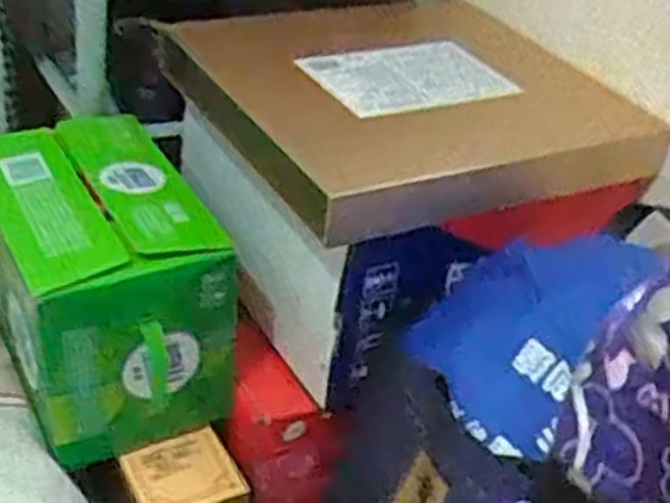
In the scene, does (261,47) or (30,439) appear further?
(261,47)

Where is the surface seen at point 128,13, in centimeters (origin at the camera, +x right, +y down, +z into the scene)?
(-25.1, -28.9, 113.0)

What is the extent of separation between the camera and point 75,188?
2.961ft

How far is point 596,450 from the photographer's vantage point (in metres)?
0.336

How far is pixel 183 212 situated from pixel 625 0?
482 mm

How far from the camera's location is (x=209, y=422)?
905 millimetres

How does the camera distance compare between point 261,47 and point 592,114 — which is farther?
point 261,47

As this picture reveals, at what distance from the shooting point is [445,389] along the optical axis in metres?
0.755

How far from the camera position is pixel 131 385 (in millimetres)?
838

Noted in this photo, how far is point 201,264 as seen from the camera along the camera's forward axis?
2.659 ft

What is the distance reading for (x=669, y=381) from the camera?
1.047ft

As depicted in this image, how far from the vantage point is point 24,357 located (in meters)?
0.888

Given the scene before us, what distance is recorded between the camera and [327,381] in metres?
0.880

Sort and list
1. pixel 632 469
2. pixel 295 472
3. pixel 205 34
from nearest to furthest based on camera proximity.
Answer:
pixel 632 469 < pixel 295 472 < pixel 205 34

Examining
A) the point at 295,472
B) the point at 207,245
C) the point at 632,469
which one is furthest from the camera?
the point at 295,472

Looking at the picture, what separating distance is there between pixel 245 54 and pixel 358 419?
45.6cm

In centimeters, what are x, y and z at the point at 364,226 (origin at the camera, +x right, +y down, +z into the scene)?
(2.4, -2.0, 76.8)

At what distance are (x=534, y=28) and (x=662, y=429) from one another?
32.23 inches

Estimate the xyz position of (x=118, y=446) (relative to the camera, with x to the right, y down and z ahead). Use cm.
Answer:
(-20.3, 18.2, 87.1)

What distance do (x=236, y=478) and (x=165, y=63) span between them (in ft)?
1.624

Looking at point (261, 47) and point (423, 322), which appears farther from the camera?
point (261, 47)

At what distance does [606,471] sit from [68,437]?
621 millimetres

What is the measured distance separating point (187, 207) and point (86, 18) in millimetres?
441
